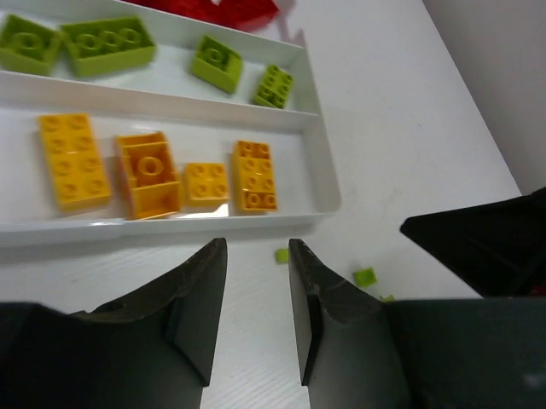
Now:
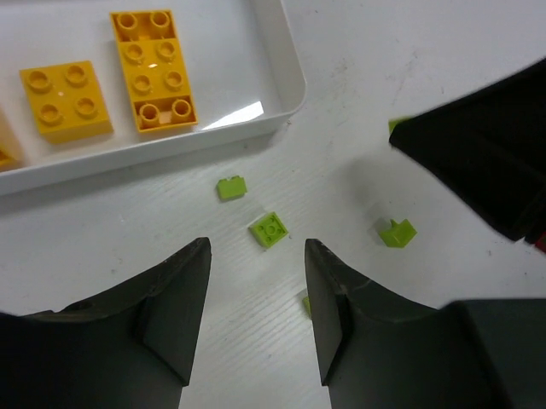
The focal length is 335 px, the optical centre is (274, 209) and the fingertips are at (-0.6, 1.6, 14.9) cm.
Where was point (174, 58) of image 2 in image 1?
[269, 171]
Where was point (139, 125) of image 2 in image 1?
[244, 205]
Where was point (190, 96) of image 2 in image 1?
[276, 194]
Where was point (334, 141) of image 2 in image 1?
[347, 236]
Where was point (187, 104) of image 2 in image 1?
[274, 198]
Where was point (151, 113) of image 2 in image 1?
[254, 200]
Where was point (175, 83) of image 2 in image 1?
[269, 185]
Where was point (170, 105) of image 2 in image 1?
[264, 197]
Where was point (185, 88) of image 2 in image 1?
[273, 189]
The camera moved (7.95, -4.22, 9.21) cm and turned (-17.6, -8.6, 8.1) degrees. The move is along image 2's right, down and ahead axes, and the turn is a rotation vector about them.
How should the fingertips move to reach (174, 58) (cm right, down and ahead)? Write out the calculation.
Match in image 1: (269, 171)
Lens distortion: small
With the camera's turn undone = (269, 171) rotated by (17.6, 8.6, -8.1) degrees = (308, 56)
Parallax in x = 308 − 174 = 134 px
Pixels from centre = 308 − 274 = 34 px
Depth = (focal length × move right − pixels from centre × move ahead) ÷ parallax = (335 × 7.95 − 34 × 9.21) ÷ 134 = (2663.25 − 313.14) ÷ 134 = 2350.11 ÷ 134 = 17.5 cm
Right of the camera = (x − centre x) × depth ÷ focal length = (174 − 274) × 17.5 ÷ 335 = -5.2 cm
Down from the camera = (y − centre y) × depth ÷ focal length = (58 − 209) × 17.5 ÷ 335 = -7.9 cm
Offset = (right, down, depth) − fingertips = (-5.2, -7.9, 17.5) − (-0.6, 1.6, 14.9) = (-4.6, -9.5, 2.6) cm
Between the fingers? no
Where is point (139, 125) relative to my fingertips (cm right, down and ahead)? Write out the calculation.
Match in image 1: (244, 205)
Lens distortion: small
With the camera's turn undone = (244, 205) rotated by (17.6, 8.6, -8.1) degrees = (287, 100)
Parallax in x = 287 − 139 = 148 px
Pixels from centre = 287 − 274 = 13 px
Depth = (focal length × move right − pixels from centre × move ahead) ÷ parallax = (335 × 7.95 − 13 × 9.21) ÷ 148 = (2663.25 − 119.73) ÷ 148 = 2543.52 ÷ 148 = 17.2 cm
Right of the camera = (x − centre x) × depth ÷ focal length = (139 − 274) × 17.2 ÷ 335 = -6.9 cm
Down from the camera = (y − centre y) × depth ÷ focal length = (125 − 209) × 17.2 ÷ 335 = -4.3 cm
Offset = (right, down, depth) − fingertips = (-6.9, -4.3, 17.2) − (-0.6, 1.6, 14.9) = (-6.3, -5.9, 2.3) cm
Between the fingers? no
